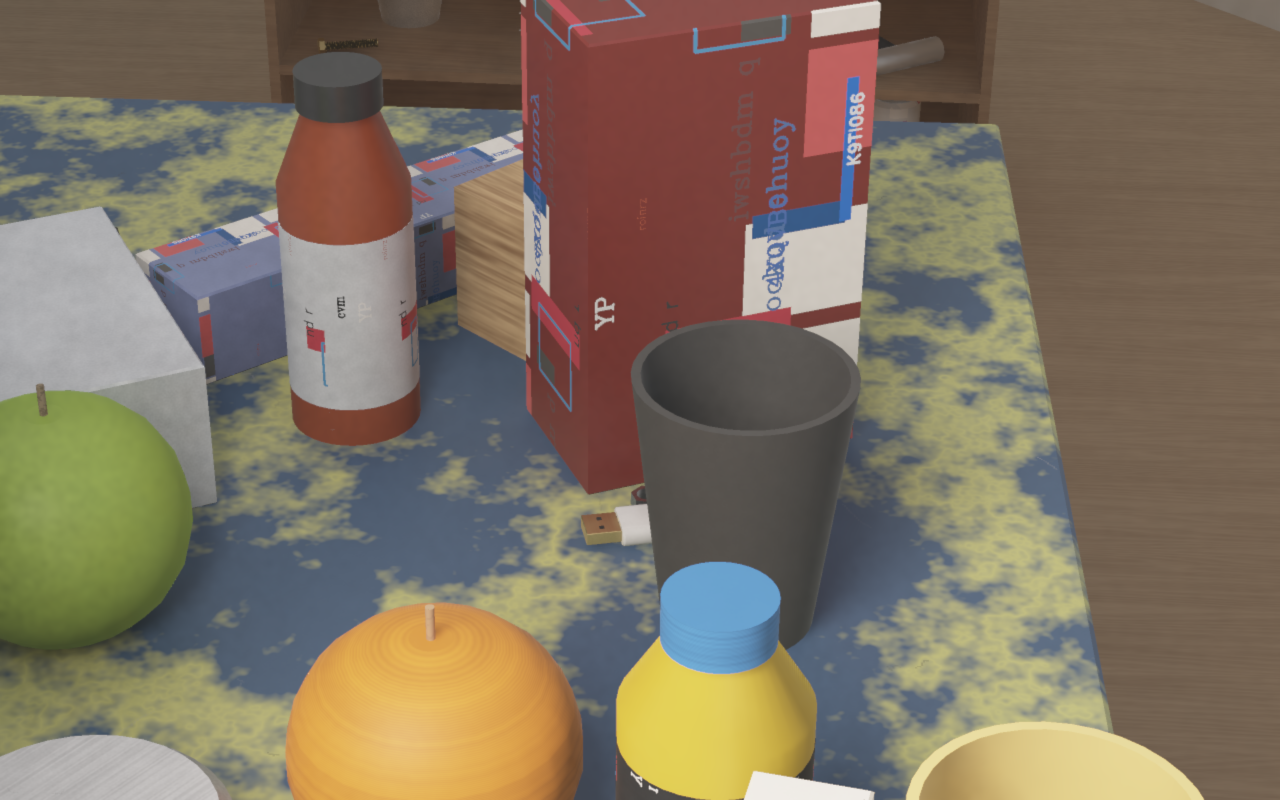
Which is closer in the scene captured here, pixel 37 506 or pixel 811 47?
pixel 37 506

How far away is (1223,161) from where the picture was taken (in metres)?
2.89

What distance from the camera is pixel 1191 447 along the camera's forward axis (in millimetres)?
2342

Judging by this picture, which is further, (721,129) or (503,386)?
(503,386)

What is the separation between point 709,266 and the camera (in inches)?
32.35

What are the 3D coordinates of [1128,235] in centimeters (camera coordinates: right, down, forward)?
(54.3, -18.3, 272.3)

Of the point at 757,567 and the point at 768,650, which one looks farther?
the point at 757,567

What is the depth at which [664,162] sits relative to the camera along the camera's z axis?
795mm

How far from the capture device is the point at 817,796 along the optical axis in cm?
58.9

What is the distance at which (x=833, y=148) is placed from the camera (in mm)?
818

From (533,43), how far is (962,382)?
22.0 cm

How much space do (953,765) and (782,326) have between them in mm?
202

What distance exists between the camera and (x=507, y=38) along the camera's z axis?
264.6cm

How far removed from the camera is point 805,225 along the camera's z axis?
2.719 feet

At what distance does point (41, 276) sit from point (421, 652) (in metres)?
0.29

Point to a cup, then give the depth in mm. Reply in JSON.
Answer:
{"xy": [741, 473], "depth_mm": 724}

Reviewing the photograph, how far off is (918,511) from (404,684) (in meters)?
0.26

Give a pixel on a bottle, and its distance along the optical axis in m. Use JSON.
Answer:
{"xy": [713, 693], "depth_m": 0.607}

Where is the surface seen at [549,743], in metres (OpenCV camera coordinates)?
(-0.024, 0.091, 0.648)
